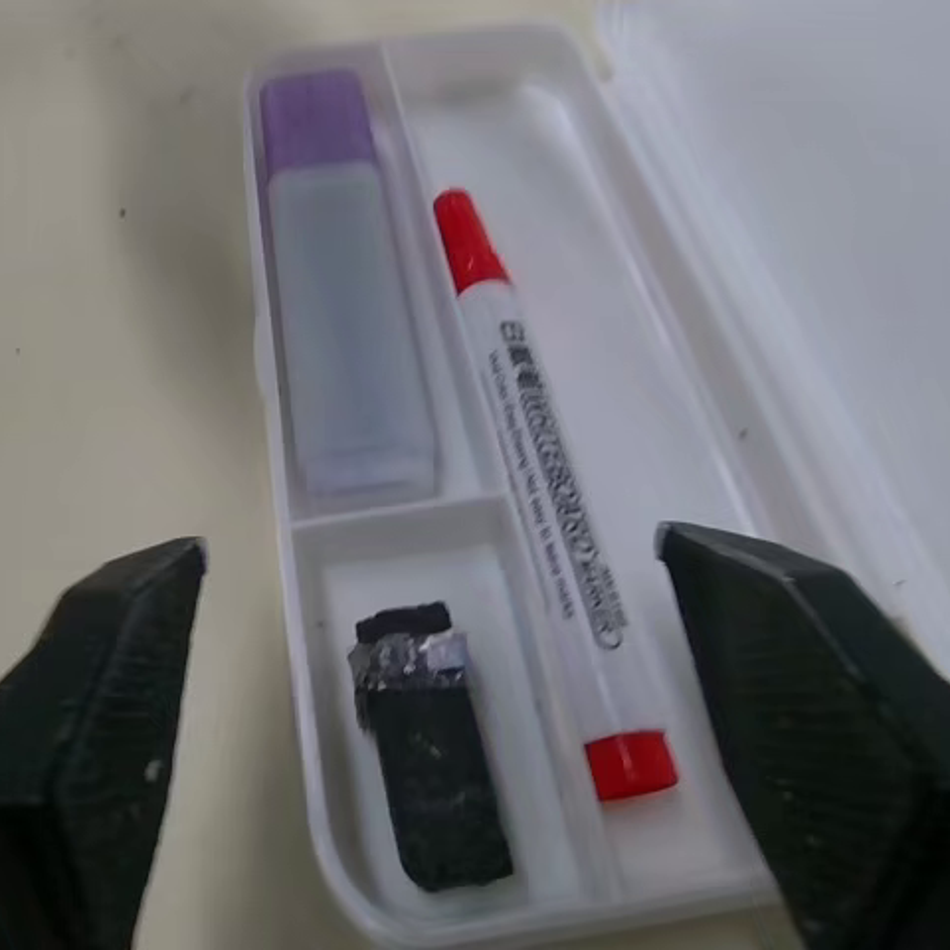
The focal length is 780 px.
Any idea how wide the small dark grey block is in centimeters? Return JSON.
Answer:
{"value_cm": 1.7}
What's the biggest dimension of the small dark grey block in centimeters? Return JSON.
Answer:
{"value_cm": 4.3}
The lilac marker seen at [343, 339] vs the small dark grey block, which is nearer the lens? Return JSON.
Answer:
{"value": "small dark grey block"}
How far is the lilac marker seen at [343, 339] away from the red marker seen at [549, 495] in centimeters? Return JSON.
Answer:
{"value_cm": 5.0}
